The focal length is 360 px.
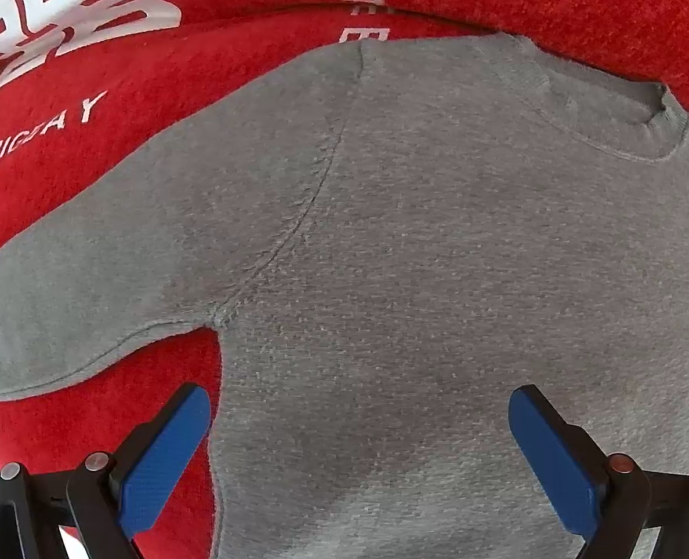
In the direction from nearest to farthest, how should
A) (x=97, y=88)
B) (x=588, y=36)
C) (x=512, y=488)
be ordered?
(x=512, y=488) → (x=588, y=36) → (x=97, y=88)

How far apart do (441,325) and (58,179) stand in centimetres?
28.4

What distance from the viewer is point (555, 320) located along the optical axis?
0.486 ft

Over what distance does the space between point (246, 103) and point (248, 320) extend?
13.1 cm

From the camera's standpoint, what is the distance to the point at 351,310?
0.513 feet

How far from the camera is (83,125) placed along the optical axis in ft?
0.674

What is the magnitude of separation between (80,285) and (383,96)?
0.714 feet

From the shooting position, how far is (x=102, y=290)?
0.589 ft

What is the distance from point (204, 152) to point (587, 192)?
0.721 feet

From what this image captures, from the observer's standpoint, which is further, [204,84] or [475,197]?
[204,84]

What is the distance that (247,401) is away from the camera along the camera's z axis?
14.9 centimetres

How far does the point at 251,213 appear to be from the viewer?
6.80 inches

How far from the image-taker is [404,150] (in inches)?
6.80

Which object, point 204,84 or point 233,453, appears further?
point 204,84

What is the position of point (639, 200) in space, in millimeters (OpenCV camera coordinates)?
(178, -48, 158)

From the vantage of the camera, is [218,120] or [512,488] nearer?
[512,488]

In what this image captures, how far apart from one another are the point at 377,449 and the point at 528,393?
72 mm

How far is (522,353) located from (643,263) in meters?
0.098

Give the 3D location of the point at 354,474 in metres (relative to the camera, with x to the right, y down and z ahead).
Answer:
(0.004, 0.083, 0.137)

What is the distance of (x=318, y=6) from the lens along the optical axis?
21.9 cm

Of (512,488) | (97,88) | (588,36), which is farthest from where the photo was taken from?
(97,88)

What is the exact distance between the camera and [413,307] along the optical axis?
0.508 feet

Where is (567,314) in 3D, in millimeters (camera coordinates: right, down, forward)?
(107, 17, 148)
